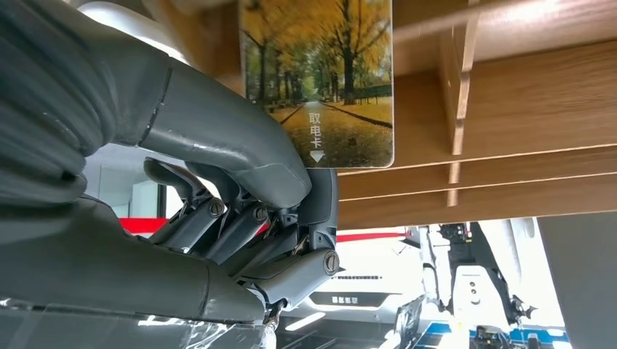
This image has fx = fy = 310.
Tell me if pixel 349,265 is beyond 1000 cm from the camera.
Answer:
No
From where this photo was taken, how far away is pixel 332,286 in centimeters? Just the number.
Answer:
885
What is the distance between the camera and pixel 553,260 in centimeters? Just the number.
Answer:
26
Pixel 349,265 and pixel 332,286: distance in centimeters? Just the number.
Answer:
80
